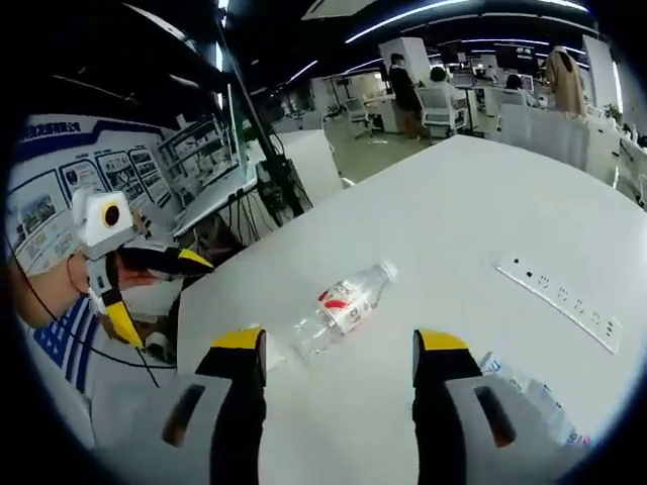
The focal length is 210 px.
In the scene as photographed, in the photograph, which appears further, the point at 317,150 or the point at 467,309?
the point at 317,150

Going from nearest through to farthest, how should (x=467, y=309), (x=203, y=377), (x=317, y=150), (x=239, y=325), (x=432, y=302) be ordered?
(x=203, y=377)
(x=467, y=309)
(x=432, y=302)
(x=239, y=325)
(x=317, y=150)

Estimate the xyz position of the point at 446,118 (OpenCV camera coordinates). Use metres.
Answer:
(1.366, -1.444, 2.076)

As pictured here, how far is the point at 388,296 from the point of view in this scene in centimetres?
29.7

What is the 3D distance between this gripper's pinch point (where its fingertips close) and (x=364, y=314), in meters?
0.15

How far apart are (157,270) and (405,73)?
139.51 inches

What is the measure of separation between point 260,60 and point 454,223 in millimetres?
5453

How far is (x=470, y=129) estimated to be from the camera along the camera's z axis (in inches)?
95.24

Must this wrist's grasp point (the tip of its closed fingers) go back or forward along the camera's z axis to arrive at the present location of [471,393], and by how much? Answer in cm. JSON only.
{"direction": "back", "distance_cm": 8.8}

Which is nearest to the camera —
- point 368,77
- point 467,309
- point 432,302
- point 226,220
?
point 467,309

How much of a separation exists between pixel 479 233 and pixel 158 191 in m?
4.04

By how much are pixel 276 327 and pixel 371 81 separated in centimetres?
536.1

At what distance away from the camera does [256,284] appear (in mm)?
411

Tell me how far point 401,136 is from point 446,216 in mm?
3792

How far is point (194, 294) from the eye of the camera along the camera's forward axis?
45.0 cm

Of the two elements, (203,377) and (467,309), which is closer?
(203,377)

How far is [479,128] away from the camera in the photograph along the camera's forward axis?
2847 mm

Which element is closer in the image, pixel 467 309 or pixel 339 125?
pixel 467 309

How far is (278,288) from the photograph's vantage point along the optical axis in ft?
1.25

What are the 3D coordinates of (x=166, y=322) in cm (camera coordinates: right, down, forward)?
(-67.8, 35.0, 59.6)

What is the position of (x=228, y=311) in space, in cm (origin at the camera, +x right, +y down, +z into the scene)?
(-21.3, 15.2, 36.8)

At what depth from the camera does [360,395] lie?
195 millimetres

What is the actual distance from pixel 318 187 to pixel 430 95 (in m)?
1.89

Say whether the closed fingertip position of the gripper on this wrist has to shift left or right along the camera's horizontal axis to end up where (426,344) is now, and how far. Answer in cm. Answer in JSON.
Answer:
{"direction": "right", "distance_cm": 3.1}

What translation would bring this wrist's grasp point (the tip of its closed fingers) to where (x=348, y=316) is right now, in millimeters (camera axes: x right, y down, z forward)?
(4, 44, 119)

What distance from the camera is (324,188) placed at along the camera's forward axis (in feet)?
6.70

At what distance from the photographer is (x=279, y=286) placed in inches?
15.20
